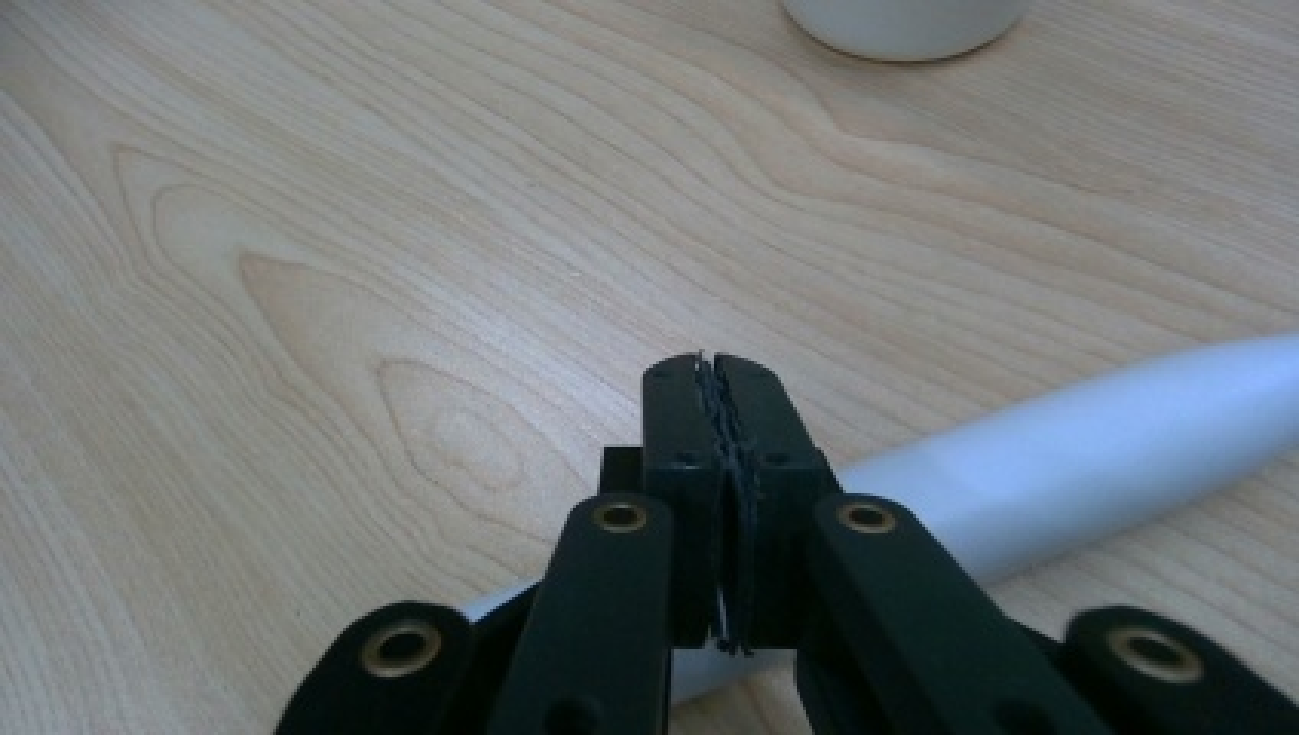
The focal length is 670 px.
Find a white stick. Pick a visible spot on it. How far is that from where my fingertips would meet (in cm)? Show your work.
Where the fingertips would meet: at (701, 405), depth ≈ 11.2 cm
White stick: at (1073, 451), depth ≈ 11.1 cm
Ahead = object depth − fingertip depth = 11.1 − 11.2 = -0.1 cm
Right of the fingertips ≈ 6.2 cm
Down from the fingertips ≈ 0.8 cm
Total distance = √(ahead² + right² + down²) = √((-0.1)² + 6.2² + 0.8²) = 6.3 cm
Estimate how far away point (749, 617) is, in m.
0.077
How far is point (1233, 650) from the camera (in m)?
0.107
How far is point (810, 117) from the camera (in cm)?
17.3
